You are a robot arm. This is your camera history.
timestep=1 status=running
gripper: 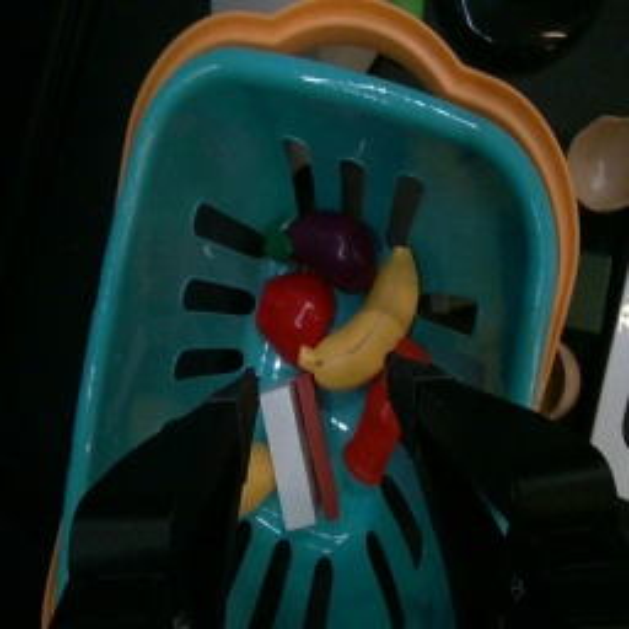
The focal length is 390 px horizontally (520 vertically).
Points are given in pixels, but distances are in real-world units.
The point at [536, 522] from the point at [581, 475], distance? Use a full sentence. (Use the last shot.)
The point at [536, 522] and the point at [581, 475] are 11 millimetres apart.
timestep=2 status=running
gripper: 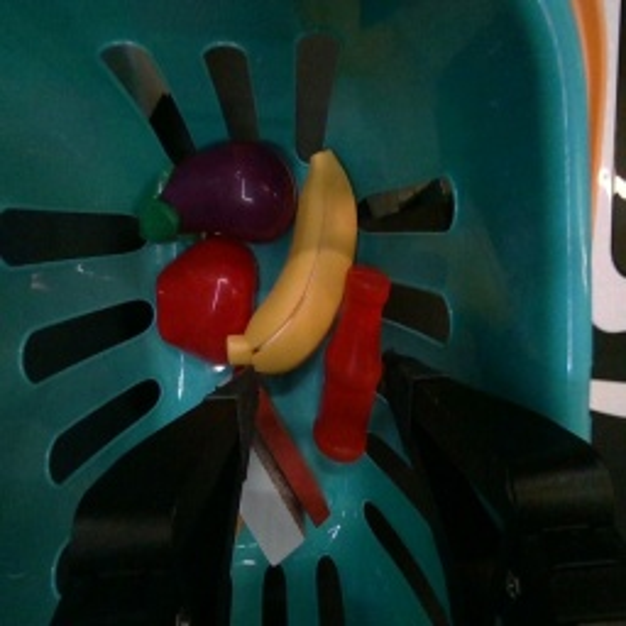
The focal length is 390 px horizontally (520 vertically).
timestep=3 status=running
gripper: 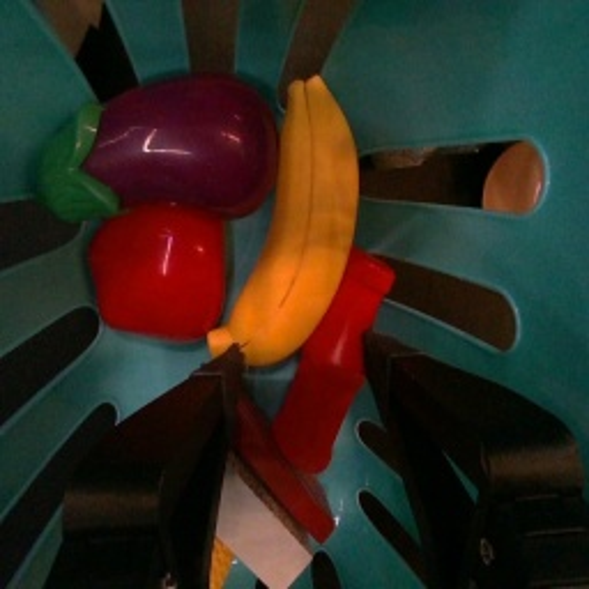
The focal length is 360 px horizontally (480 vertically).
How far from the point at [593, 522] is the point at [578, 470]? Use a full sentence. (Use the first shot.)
The point at [578, 470] and the point at [593, 522] sit about 7 millimetres from each other.
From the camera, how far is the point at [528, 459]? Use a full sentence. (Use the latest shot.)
From where the picture was taken, the point at [528, 459] is about 72 millimetres away.
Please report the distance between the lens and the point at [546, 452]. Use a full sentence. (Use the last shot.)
Seen from the camera, the point at [546, 452] lies at a depth of 72 millimetres.
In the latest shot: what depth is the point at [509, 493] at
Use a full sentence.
The camera sees the point at [509, 493] at a depth of 71 millimetres.
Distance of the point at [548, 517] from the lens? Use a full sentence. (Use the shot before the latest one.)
The distance between the lens and the point at [548, 517] is 71 millimetres.
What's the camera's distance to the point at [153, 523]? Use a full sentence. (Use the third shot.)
The point at [153, 523] sits 68 millimetres from the camera.
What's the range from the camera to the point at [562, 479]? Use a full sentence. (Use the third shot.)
The range from the camera to the point at [562, 479] is 72 millimetres.
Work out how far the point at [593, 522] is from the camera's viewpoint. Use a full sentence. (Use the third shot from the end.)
The camera sees the point at [593, 522] at a depth of 72 millimetres.
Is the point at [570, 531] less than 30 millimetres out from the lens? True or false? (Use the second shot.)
false
